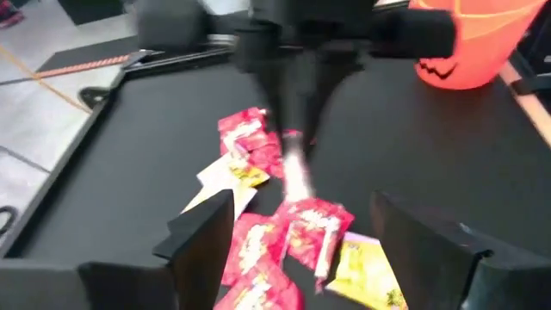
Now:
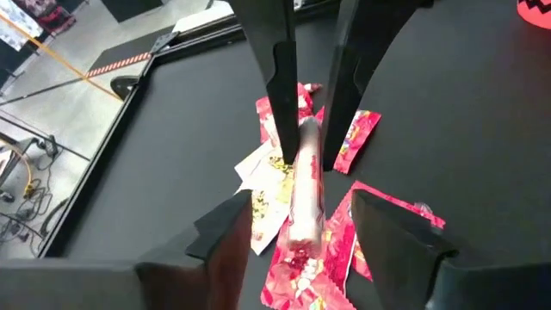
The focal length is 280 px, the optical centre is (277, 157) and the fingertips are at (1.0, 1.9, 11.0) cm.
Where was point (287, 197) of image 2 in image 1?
[242, 200]
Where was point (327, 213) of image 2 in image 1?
[269, 211]
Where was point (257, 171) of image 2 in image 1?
[217, 178]
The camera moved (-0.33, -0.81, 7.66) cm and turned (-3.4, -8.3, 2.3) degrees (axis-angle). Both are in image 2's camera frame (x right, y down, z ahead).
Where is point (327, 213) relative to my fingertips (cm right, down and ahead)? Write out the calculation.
Same point in image 1: (269, 211)
Lens distortion: small
Without the rotation = (269, 211) rotated by (3.4, 8.3, -2.3) degrees = (311, 194)
Shift in y = 194 - 213 = -19 px
Pixels from centre = 194 - 157 = 37 px
Depth = (focal length · move down - pixels from centre · move ahead) / shift = (280 · (-0.81) - 37 · 7.66) / (-19) = (-226.8 - 283.42) / (-19) = -510.22 / (-19) = 26.9 cm
Right of the camera = (x - centre x) · depth / focal length = (327 - 277) · 26.9 / 280 = 4.8 cm
Down from the camera = (y - centre y) · depth / focal length = (213 - 157) · 26.9 / 280 = 5.4 cm
Offset = (right, down, depth) - fingertips = (4.8, 5.4, 26.9) - (1.0, 1.9, 11.0) = (3.8, 3.5, 15.9) cm
Would closing now pinch that exact spot? no
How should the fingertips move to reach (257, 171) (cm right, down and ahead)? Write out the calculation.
Same point in image 1: (217, 178)
Lens distortion: small
Without the rotation = (217, 178) rotated by (3.4, 8.3, -2.3) degrees = (259, 163)
Shift in y = 163 - 171 = -8 px, too small to triangulate
Estimated depth ≈ 31.2 cm
Right of the camera = (x - centre x) · depth / focal length = (257 - 277) · 31.2 / 280 = -2.2 cm
Down from the camera = (y - centre y) · depth / focal length = (171 - 157) · 31.2 / 280 = 1.6 cm
Offset = (right, down, depth) - fingertips = (-2.2, 1.6, 31.2) - (1.0, 1.9, 11.0) = (-3.2, -0.3, 20.2) cm
Would closing now pinch that exact spot? no
